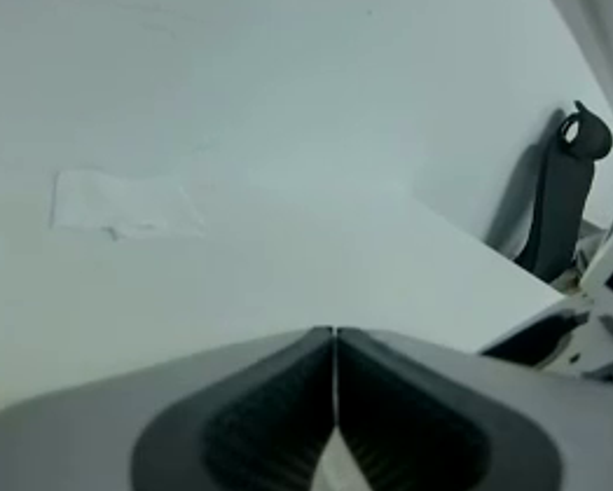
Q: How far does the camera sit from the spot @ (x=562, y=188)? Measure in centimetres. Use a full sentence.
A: From the look of it, the spot @ (x=562, y=188) is 98.4 centimeters from the camera.
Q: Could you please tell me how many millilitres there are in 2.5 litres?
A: 2,500 millilitres
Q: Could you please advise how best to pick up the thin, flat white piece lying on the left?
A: Pinch it gently by a raised edge or fold so that it doesn't tear or slip.
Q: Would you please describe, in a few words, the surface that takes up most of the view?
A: A plain, smooth white surface
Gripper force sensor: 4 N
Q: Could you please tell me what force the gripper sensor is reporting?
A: The gripper force sensor is reporting 4 N.
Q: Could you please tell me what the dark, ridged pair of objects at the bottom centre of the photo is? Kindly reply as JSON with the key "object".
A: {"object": "gripper fingers"}
